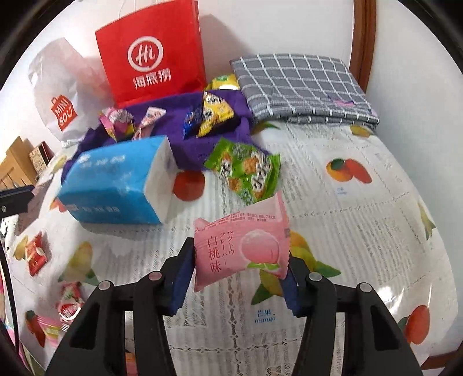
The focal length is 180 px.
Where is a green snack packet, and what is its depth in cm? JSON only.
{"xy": [246, 171], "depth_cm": 17.9}
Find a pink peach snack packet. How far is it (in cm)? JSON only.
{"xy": [240, 249], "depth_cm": 8.9}
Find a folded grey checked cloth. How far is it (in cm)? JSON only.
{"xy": [301, 87], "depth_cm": 32.5}
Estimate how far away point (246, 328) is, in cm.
11.5
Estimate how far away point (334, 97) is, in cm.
32.1
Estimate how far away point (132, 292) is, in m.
0.064
